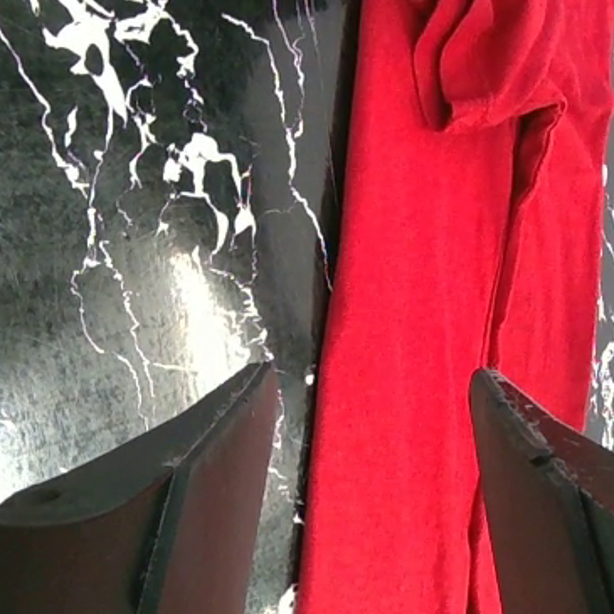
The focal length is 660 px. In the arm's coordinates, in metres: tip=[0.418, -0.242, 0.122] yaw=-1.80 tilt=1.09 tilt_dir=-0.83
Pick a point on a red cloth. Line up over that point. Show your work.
Red cloth: at (485, 101)
Where the gripper would land: (138, 345)
Offset right in the image: about 0.158 m
Offset up in the image: about 0.110 m
Image right, in the arm's axes = (cos(yaw), sin(yaw)) = (cos(-1.80), sin(-1.80)) = (-0.227, -0.974)
Image up, in the arm's axes = (-sin(yaw), cos(yaw)) = (0.974, -0.227)
Move = offset right * image right + offset up * image up = 0.158 * (-0.227, -0.974) + 0.110 * (0.974, -0.227) = (0.071, -0.179) m
New position = tip + move = (0.418, -0.242) + (0.071, -0.179) = (0.489, -0.421) m
Distance to move = sqrt(0.071^2 + (-0.179)^2) = 0.193 m
Lined up before the move (within 0.02 m)? 0.193 >= 0.02, so no
